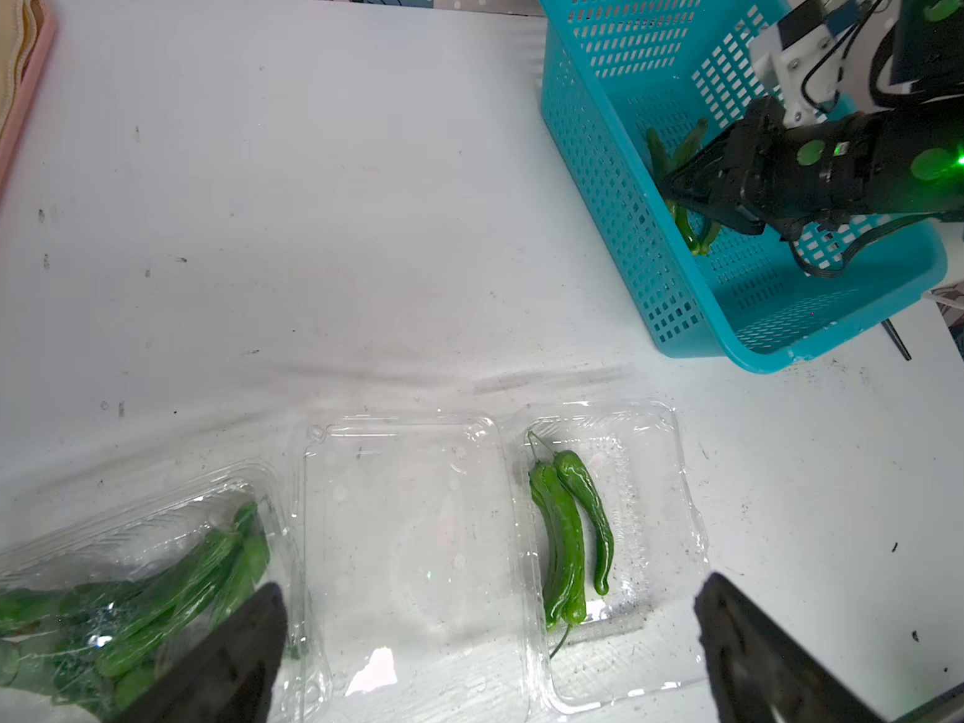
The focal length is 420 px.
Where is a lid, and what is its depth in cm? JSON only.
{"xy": [406, 505], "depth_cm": 30.5}
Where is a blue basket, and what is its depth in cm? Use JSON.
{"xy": [645, 66], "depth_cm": 45.7}
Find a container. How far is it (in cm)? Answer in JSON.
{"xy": [629, 655], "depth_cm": 31.2}
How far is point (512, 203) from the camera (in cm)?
39.6
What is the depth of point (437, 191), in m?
0.381
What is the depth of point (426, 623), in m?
0.287
